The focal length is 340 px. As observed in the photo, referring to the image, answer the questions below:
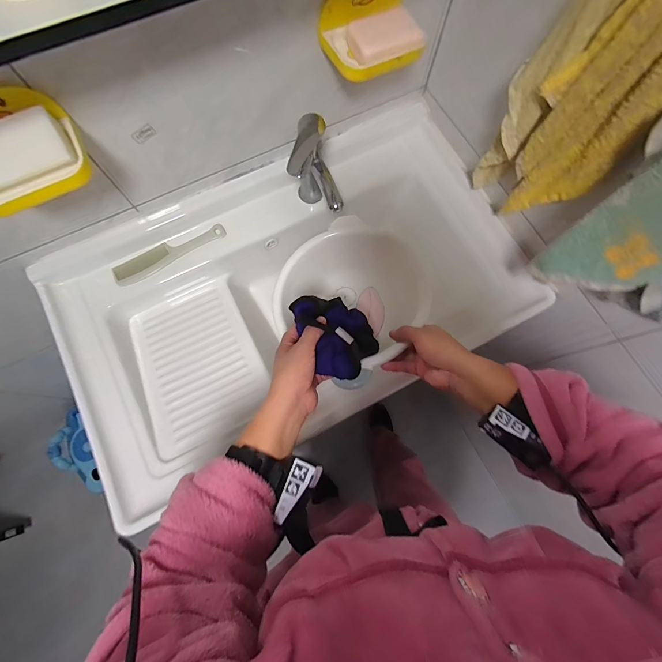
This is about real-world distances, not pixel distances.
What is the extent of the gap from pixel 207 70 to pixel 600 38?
48.3 cm

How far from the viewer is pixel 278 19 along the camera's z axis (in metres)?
0.471

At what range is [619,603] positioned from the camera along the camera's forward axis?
0.674 feet

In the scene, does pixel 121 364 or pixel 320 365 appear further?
pixel 121 364

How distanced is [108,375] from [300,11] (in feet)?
2.070

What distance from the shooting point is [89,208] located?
553 millimetres

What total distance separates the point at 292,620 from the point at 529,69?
2.045 ft

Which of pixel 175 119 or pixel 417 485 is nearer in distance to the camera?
pixel 175 119

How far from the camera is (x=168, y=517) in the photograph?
0.311m

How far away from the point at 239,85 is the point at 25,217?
1.266ft

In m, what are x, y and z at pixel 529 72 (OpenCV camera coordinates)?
(0.254, -0.332, 0.431)

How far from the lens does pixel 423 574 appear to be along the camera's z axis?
0.236 metres

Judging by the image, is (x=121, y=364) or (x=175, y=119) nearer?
(x=175, y=119)

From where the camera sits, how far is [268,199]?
699mm

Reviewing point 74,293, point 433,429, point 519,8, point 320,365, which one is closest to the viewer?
point 320,365

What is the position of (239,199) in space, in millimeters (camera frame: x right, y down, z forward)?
(-184, -264, 672)

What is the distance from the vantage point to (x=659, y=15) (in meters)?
0.303

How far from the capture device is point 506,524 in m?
1.208

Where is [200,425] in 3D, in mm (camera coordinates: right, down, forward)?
(-236, 170, 606)

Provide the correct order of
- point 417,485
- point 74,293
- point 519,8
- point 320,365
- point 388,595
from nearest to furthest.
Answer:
point 388,595
point 320,365
point 519,8
point 74,293
point 417,485

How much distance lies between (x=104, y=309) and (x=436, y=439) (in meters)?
1.208

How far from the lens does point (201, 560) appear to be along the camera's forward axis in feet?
0.933

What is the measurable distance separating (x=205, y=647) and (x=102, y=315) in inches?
23.09
